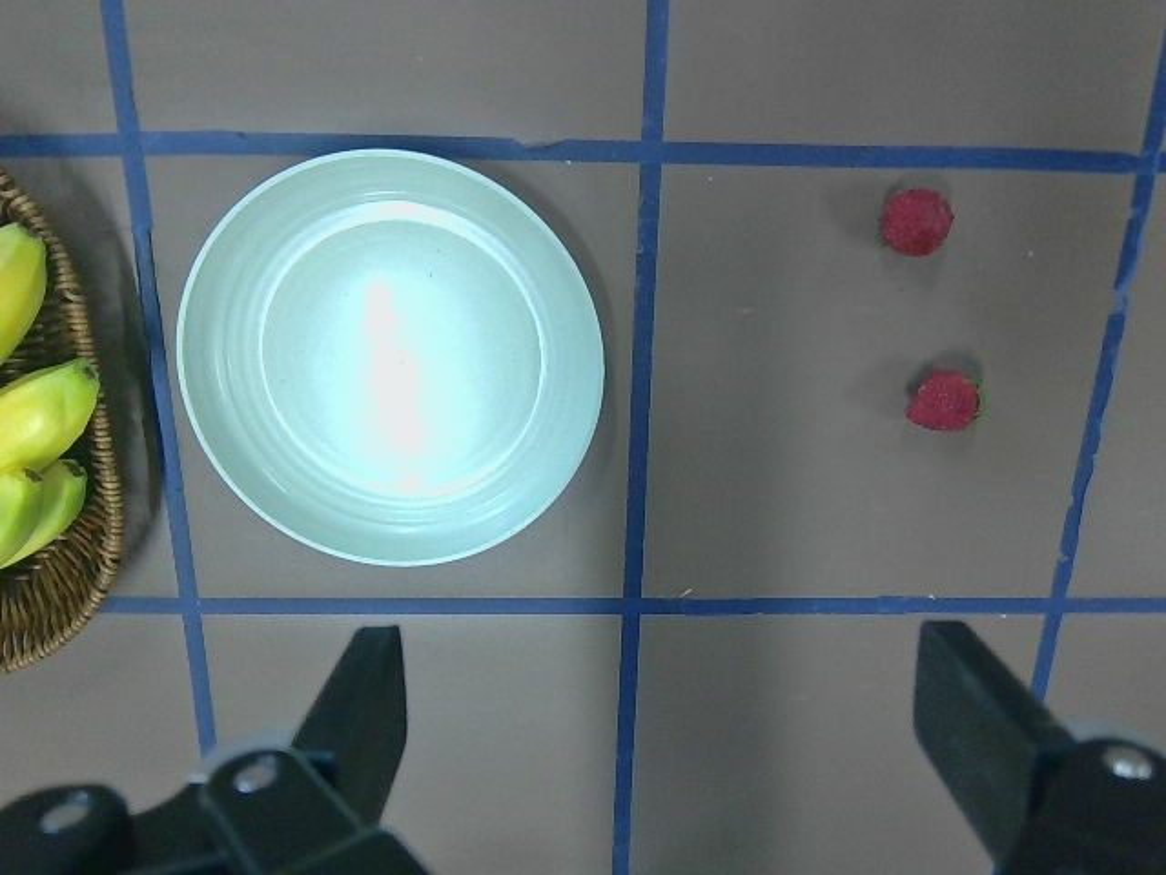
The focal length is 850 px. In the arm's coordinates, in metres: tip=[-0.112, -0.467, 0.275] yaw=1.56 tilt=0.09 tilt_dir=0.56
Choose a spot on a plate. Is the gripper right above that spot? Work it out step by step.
Plate: pixel (390, 345)
Where the gripper would land: (606, 365)
Error right in the image ≈ -0.103 m
Error up in the image ≈ 0.010 m
Image right, in the arm's axes = (cos(yaw), sin(yaw)) = (cos(1.56), sin(1.56)) = (0.011, 1.000)
Image up, in the arm's axes = (-sin(yaw), cos(yaw)) = (-1.000, 0.011)
Move = error right × image right + error up × image up = -0.103 × (0.011, 1.000) + 0.010 × (-1.000, 0.011) = (-0.011, -0.103) m
Goal = tip + move = (-0.112, -0.467) + (-0.011, -0.103) = (-0.123, -0.570) m
Distance to move = √((-0.011)² + (-0.103)²) = 0.104 m
Lined up (within 0.02 m)? 0.104 ≥ 0.02, so no
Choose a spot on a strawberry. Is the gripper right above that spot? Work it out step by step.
Strawberry: pixel (944, 405)
Where the gripper would land: (606, 365)
Error right in the image ≈ 0.162 m
Error up in the image ≈ -0.021 m
Image right, in the arm's axes = (cos(yaw), sin(yaw)) = (cos(1.56), sin(1.56)) = (0.011, 1.000)
Image up, in the arm's axes = (-sin(yaw), cos(yaw)) = (-1.000, 0.011)
Move = error right × image right + error up × image up = 0.162 × (0.011, 1.000) + (-0.021) × (-1.000, 0.011) = (0.023, 0.162) m
Goal = tip + move = (-0.112, -0.467) + (0.023, 0.162) = (-0.089, -0.305) m
Distance to move = √(0.023² + 0.162²) = 0.164 m
Lined up (within 0.02 m)? 0.164 ≥ 0.02, so no
